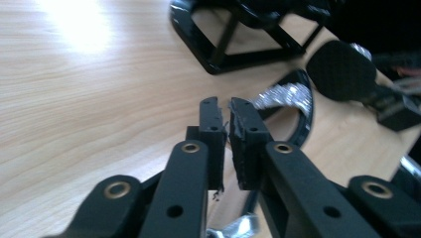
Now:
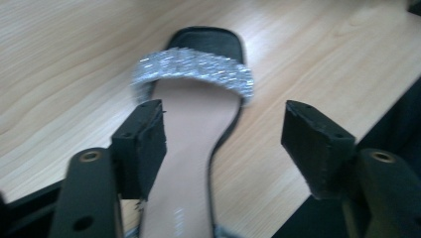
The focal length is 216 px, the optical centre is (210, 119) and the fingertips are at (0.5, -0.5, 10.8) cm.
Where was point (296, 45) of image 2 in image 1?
[316, 128]
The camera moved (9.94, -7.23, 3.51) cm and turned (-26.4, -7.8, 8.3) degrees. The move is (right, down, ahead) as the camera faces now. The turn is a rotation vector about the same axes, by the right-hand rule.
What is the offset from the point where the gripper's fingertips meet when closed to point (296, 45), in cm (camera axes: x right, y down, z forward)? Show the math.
In image 1: (316, 128)
Lens distortion: small
With the camera's turn undone = (316, 128) rotated by (26.4, 7.8, -8.3) degrees = (363, -3)
Shift in x = 363 - 296 = 67 px
Pixels from centre = 363 - 210 = 153 px
Depth = (focal length · move right - pixels from centre · move ahead) / shift = (216 · 9.94 - 153 · 3.51) / 67 = (2147.04 - 537.03) / 67 = 1610.01 / 67 = 24.0 cm
Right of the camera = (x - centre x) · depth / focal length = (296 - 210) · 24.0 / 216 = 9.6 cm
Down from the camera = (y - centre y) · depth / focal length = (45 - 119) · 24.0 / 216 = -8.2 cm
Offset = (right, down, depth) - fingertips = (9.6, -8.2, 24.0) - (0.5, -0.5, 10.8) = (9.1, -7.7, 13.2) cm
Between the fingers? no
